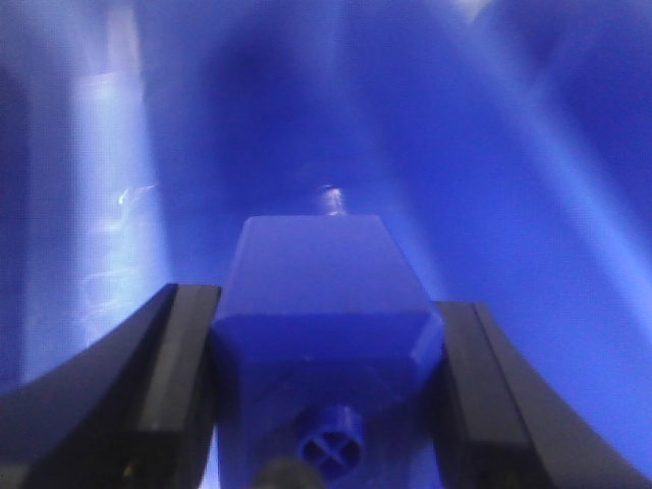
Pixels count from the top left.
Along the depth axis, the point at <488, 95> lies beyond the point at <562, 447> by 204 mm.
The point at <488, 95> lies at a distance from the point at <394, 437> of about 224 mm.
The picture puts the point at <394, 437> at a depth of 90 mm.
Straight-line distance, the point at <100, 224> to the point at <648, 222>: 409 mm.
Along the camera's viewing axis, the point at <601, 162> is 398 mm out.
